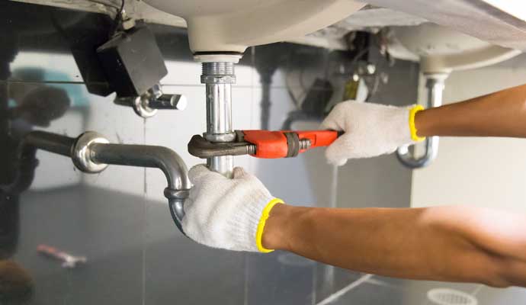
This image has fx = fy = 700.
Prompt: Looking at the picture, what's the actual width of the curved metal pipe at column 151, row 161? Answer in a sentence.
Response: The curved metal pipe at column 151, row 161 is approximately 0.034 meters in width.

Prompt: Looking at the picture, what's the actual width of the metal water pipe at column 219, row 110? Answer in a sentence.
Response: The metal water pipe at column 219, row 110 is approximately 0.032 meters in width.

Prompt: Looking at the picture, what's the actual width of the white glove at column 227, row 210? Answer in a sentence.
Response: The white glove at column 227, row 210 is approximately 0.101 meters in width.

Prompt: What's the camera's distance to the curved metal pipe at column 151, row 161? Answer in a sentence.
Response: The curved metal pipe at column 151, row 161 has a depth from the camera of 1.017 meters.

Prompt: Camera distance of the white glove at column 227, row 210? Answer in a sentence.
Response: The estimated depth of the white glove at column 227, row 210 from the camera is 0.864 meters.

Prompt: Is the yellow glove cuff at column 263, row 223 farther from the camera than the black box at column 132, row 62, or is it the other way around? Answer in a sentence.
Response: Measured from the camera, the farther of the yellow glove cuff at column 263, row 223 and the black box at column 132, row 62 is the black box.

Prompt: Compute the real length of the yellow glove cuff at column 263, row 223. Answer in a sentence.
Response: The actual length of the yellow glove cuff at column 263, row 223 is close to 0.066 meters.

